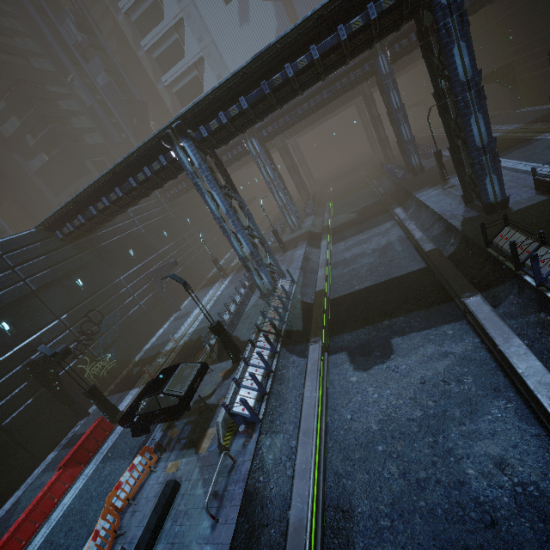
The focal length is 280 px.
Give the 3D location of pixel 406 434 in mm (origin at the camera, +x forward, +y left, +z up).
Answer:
(8312, -3961, -4819)

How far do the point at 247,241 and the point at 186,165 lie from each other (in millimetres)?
5682

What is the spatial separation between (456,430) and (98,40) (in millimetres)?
70785

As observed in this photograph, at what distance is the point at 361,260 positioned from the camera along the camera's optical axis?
19969 mm

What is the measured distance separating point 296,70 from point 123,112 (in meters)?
50.1

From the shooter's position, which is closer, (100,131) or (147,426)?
(147,426)

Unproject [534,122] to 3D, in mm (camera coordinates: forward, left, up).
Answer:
(23750, -22451, 13174)

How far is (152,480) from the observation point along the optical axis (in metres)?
10.2

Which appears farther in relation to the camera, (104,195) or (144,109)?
(144,109)

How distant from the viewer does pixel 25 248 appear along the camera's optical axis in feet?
60.8

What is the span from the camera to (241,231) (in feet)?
57.4

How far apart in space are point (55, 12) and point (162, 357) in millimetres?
61116

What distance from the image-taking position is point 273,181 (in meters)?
30.3

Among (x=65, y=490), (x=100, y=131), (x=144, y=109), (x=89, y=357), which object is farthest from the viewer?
(x=144, y=109)

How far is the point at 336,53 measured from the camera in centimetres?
1282

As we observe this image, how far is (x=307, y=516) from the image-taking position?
707cm

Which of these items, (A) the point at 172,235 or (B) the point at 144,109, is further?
(B) the point at 144,109

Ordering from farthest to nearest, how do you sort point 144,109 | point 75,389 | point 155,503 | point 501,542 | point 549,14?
1. point 144,109
2. point 549,14
3. point 75,389
4. point 155,503
5. point 501,542

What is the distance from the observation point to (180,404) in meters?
10.3

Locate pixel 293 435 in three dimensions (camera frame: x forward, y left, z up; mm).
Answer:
(10016, -673, -5837)

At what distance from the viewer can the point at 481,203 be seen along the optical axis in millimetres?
14680

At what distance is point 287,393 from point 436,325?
6821 mm

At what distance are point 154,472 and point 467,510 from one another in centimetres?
1023
